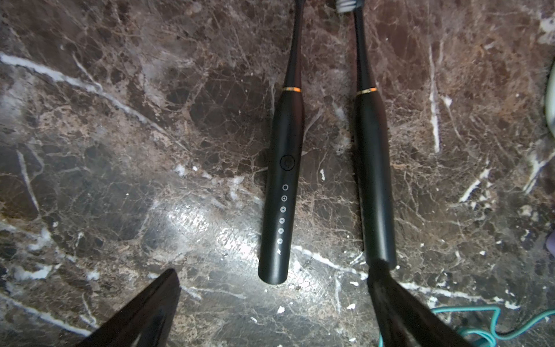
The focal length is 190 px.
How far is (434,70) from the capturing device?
0.539ft

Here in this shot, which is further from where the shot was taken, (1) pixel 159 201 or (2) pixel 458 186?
(2) pixel 458 186

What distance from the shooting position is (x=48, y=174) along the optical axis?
5.50 inches

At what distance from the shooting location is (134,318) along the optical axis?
0.218ft

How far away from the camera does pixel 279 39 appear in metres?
0.146

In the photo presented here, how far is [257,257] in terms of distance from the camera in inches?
6.61

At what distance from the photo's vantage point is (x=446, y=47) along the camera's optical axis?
163mm

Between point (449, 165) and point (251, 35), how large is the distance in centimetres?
20.3

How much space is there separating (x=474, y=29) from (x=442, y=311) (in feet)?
0.817

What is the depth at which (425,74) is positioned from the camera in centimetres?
16.4

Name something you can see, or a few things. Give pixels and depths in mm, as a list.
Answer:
- buttoned brush (281,180): 138 mm
- plain brush (375,180): 149 mm

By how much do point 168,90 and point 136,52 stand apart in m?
0.031

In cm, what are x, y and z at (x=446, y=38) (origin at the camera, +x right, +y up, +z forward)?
(14.5, 10.2, 16.2)

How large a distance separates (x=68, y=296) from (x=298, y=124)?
0.715 ft

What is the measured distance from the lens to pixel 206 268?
164 millimetres

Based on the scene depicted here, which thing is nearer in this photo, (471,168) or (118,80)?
(118,80)

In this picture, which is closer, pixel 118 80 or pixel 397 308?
pixel 397 308

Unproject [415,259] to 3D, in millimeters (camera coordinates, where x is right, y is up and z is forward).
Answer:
(138, -82, 188)
